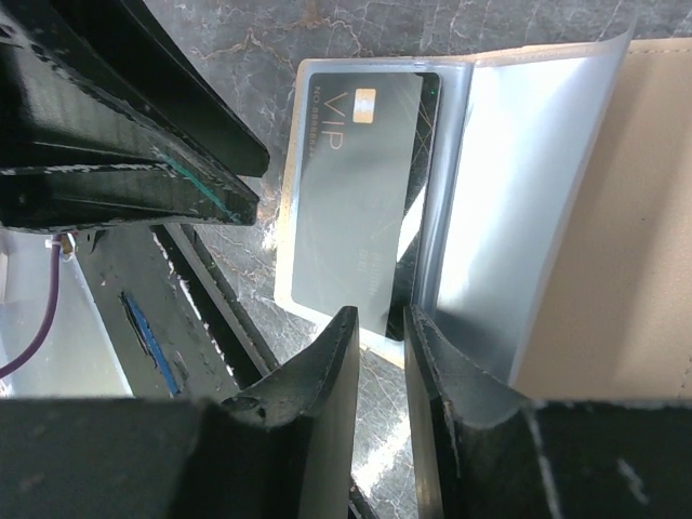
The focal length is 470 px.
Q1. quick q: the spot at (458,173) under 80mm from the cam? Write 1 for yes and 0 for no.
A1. 0

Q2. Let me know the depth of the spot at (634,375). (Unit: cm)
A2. 10.9

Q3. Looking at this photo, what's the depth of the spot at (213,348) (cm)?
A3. 26.6

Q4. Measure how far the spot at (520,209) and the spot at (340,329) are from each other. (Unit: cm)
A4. 5.7

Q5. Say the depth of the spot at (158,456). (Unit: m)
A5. 0.032

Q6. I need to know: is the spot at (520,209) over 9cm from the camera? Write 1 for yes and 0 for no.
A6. 1

